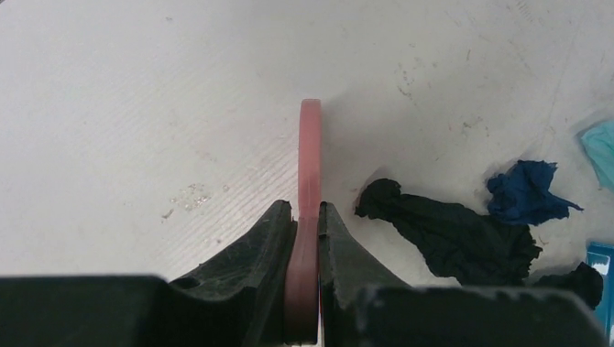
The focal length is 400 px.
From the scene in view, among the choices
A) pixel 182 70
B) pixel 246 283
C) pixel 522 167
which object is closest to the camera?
pixel 246 283

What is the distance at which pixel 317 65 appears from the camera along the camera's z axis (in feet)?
0.935

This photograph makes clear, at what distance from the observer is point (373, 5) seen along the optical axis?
0.281m

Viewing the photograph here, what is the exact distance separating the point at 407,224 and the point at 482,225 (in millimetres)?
50

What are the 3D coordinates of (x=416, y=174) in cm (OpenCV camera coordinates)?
(7.8, 0.1, 28.1)

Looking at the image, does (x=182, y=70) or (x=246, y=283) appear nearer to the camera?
(x=246, y=283)

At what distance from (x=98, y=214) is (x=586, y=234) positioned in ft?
1.160

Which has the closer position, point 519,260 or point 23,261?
point 519,260

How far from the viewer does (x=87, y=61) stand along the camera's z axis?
0.977 ft

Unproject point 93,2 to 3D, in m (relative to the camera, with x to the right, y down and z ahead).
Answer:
(-0.160, -0.129, 0.297)

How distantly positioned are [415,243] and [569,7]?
20.1cm

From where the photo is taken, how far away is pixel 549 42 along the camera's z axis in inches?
10.72

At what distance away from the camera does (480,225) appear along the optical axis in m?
0.267

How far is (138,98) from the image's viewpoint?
0.295 meters

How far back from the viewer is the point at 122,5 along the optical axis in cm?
29.5

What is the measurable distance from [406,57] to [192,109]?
15.9 cm

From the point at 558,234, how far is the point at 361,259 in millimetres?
249

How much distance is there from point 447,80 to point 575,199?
0.123 meters

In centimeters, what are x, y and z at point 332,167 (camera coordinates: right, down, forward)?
(1.8, -0.5, 28.5)

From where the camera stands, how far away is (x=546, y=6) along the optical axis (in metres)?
0.272

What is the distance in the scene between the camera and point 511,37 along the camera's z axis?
274 mm

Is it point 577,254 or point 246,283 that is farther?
point 577,254

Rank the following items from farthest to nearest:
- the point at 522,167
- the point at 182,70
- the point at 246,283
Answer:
the point at 182,70, the point at 522,167, the point at 246,283
